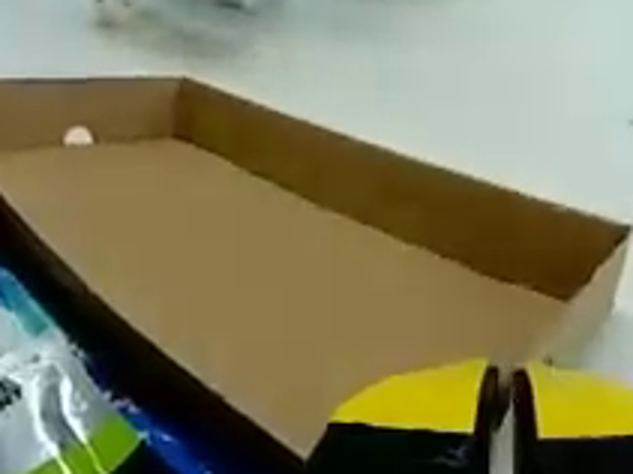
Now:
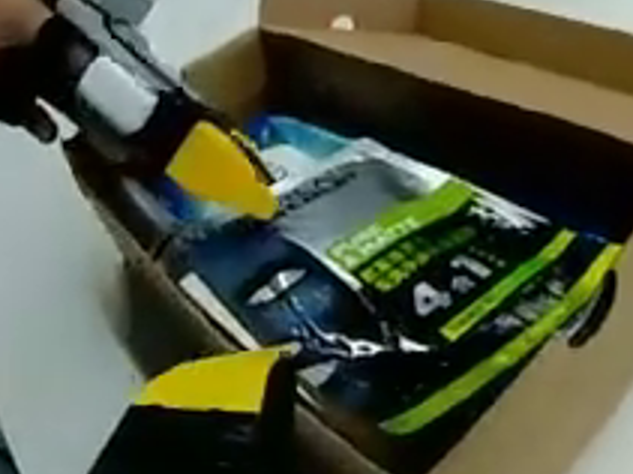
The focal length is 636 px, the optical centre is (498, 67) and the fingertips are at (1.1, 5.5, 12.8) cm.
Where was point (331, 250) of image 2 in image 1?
out of view
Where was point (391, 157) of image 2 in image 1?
[68, 367]
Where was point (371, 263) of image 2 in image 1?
out of view
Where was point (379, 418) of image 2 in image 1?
out of view
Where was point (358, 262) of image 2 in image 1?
out of view
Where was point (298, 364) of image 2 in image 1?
out of view
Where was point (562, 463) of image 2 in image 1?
out of view
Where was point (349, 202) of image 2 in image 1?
[3, 442]
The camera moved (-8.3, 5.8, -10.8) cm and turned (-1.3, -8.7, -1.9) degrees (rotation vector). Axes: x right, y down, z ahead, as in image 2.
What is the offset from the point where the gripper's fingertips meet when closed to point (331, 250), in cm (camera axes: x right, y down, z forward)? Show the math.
Match in image 1: out of view, so can't triangulate
Depth ≈ 24.1 cm
Right of the camera ≈ -6.7 cm
Down from the camera ≈ 7.3 cm
From the fingertips = (right, down, depth) - fingertips = (-6.7, 7.3, 24.1) - (1.1, 5.5, 12.8) = (-7.8, 1.8, 11.3) cm
If I closed now, would that point be between the fingertips? no
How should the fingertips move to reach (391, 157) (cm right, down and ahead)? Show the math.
Match in image 1: (68, 367)
Lens distortion: too large to triangulate
Depth ≈ 31.2 cm
Right of the camera = (x - centre x) · depth / focal length = (391 - 498) · 31.2 / 636 = -5.2 cm
Down from the camera = (y - centre y) · depth / focal length = (157 - 67) · 31.2 / 636 = 4.4 cm
From the fingertips = (right, down, depth) - fingertips = (-5.2, 4.4, 31.2) - (1.1, 5.5, 12.8) = (-6.3, -1.1, 18.4) cm
If I closed now, would that point be between the fingertips? no
